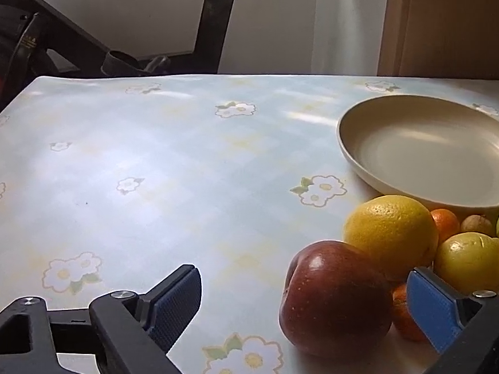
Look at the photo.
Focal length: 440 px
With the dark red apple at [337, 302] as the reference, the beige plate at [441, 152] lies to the right in the picture.
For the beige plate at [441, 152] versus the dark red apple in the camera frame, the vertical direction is up.
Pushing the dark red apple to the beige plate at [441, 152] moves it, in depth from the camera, farther
